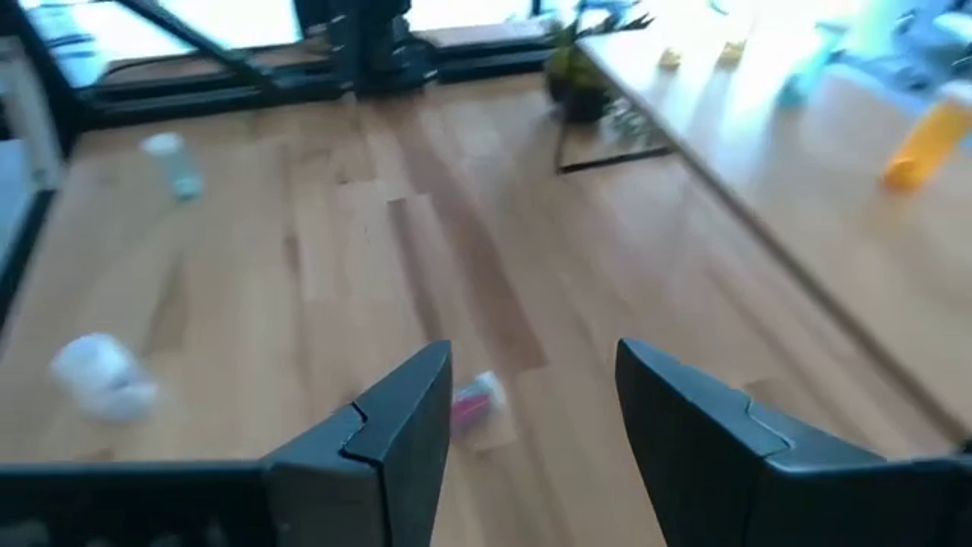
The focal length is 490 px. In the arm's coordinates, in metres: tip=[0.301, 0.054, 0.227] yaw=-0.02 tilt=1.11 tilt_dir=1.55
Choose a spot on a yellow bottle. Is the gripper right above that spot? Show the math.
Yellow bottle: at (943, 128)
Where the gripper would land: below the image
Error right in the image ≈ 0.244 m
Error up in the image ≈ 0.192 m
Image right, in the arm's axes = (cos(yaw), sin(yaw)) = (cos(-0.02), sin(-0.02)) = (1.000, -0.020)
Image up, in the arm's axes = (-sin(yaw), cos(yaw)) = (0.020, 1.000)
Move = error right · image right + error up · image up = 0.244 · (1.000, -0.020) + 0.192 · (0.020, 1.000) = (0.248, 0.187) m
Goal = tip + move = (0.301, 0.054) + (0.248, 0.187) = (0.549, 0.241) m
Distance to move = √(0.248² + 0.187²) = 0.311 m
Lined up (within 0.02 m)? 0.311 ≥ 0.02, so no
